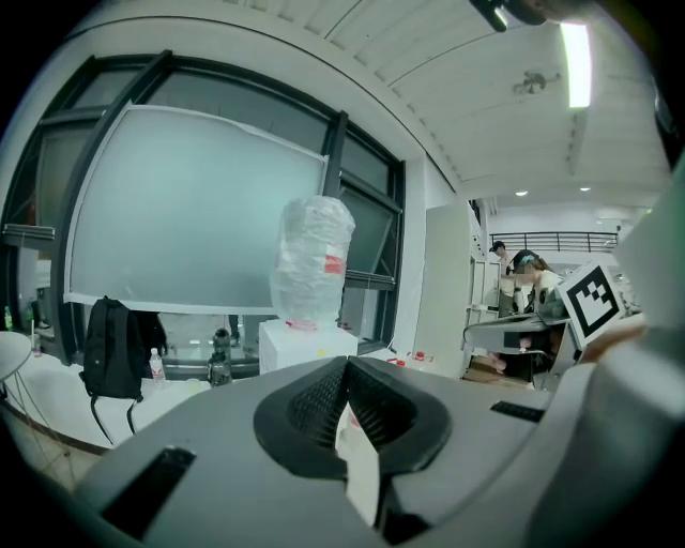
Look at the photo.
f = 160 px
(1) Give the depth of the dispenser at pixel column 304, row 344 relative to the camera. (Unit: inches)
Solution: approximately 18.0 inches
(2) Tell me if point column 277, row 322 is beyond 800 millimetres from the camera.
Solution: no
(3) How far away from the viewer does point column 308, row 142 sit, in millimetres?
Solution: approximately 1124 millimetres
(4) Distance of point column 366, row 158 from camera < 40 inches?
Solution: no
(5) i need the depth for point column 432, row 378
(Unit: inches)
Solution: approximately 2.8 inches
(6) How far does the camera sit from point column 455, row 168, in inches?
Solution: approximately 77.7 inches
